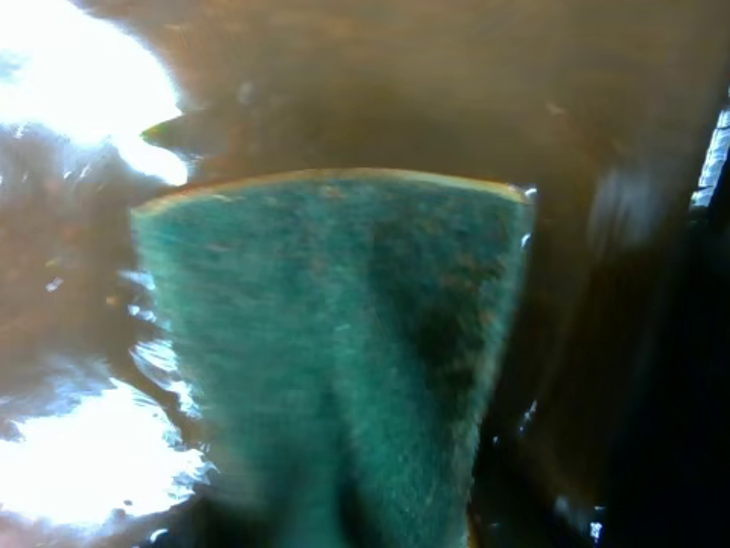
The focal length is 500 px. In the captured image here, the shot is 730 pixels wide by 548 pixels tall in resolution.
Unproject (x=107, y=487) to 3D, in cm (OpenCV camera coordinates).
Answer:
(-4.9, 4.0, 9.3)

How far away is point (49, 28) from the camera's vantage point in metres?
0.078

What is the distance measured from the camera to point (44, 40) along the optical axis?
0.078m

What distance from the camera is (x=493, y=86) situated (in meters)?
0.088

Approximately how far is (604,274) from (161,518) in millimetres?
98

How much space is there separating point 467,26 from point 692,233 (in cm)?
5.8

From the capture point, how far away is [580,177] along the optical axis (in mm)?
92

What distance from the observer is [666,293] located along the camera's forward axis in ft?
0.315

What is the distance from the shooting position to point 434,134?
0.088 meters

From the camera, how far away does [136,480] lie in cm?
9.3

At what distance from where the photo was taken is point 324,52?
0.084 meters

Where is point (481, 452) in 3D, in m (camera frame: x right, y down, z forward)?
(0.019, 0.029, 0.079)

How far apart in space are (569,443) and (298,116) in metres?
0.085

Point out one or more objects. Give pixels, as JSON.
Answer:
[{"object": "green sponge", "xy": [345, 335]}]
